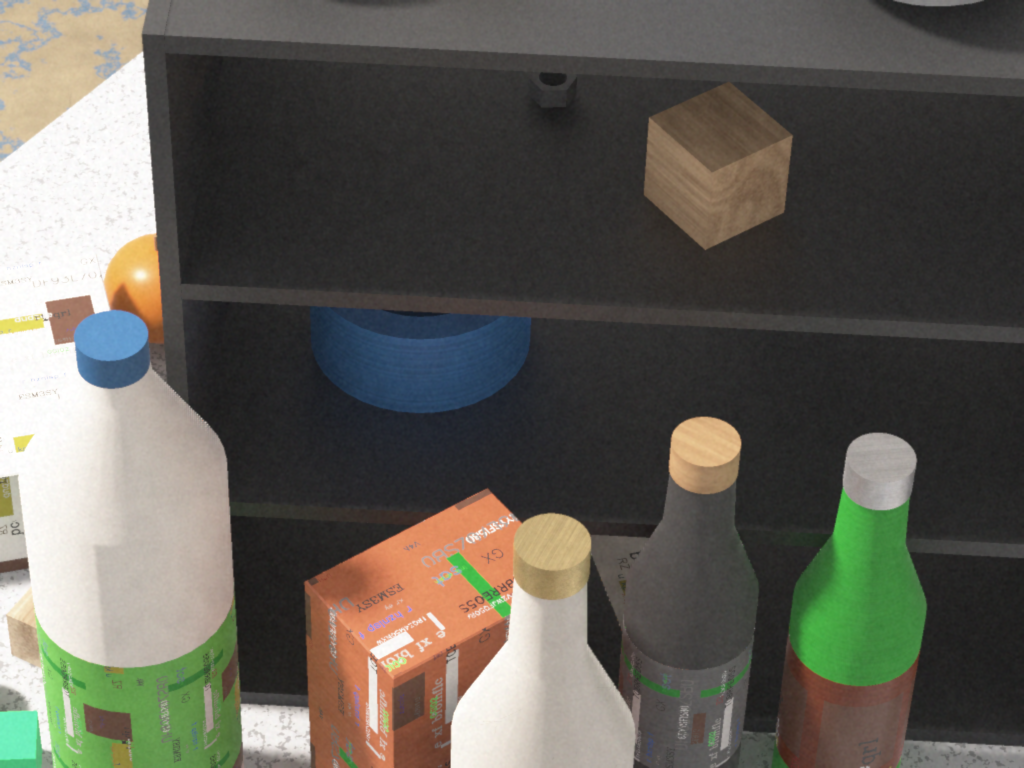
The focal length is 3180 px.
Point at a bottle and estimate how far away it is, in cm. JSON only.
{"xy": [855, 624], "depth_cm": 140.4}
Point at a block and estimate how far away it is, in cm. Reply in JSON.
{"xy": [717, 165], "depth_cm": 135.9}
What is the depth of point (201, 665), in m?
1.39
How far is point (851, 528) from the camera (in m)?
1.38
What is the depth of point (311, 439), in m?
1.49
